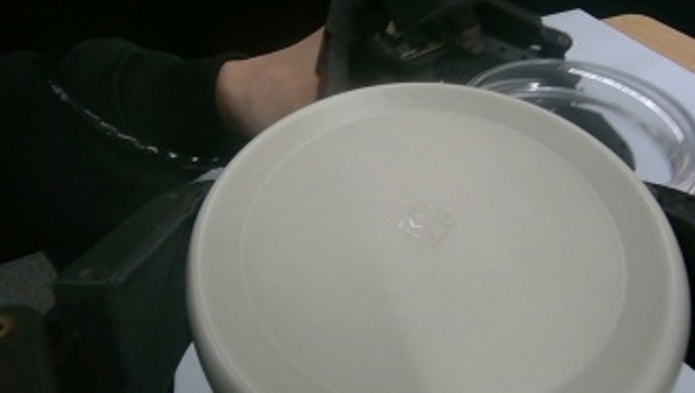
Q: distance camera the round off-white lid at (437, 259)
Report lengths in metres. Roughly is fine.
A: 0.07
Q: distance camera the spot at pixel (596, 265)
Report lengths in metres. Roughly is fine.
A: 0.07
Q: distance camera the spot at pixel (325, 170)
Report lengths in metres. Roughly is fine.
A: 0.08
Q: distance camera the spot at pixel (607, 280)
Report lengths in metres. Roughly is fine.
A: 0.07
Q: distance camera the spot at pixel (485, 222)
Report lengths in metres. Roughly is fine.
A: 0.07
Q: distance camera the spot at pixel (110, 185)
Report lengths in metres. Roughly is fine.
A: 0.27
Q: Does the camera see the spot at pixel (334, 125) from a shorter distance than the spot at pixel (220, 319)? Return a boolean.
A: false
